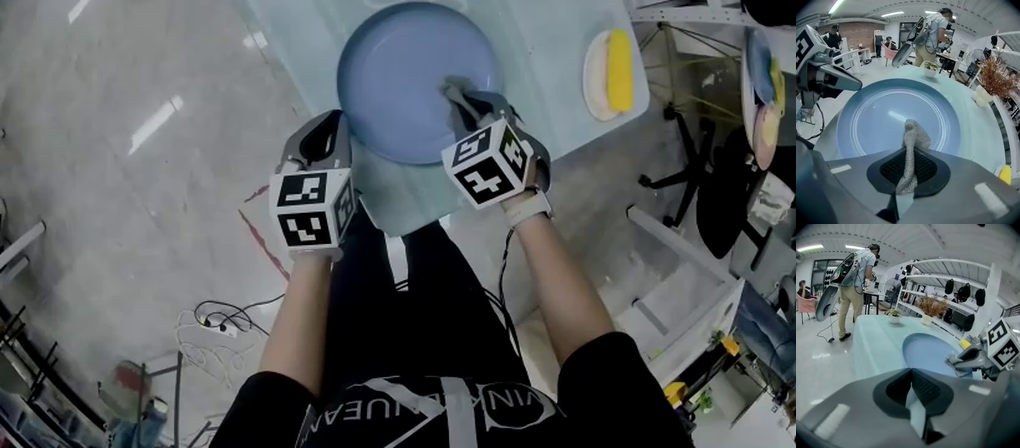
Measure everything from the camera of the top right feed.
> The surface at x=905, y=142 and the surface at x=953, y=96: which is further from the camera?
The surface at x=953, y=96.
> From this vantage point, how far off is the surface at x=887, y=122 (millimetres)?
136 millimetres.
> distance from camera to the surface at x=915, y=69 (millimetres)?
350 millimetres.
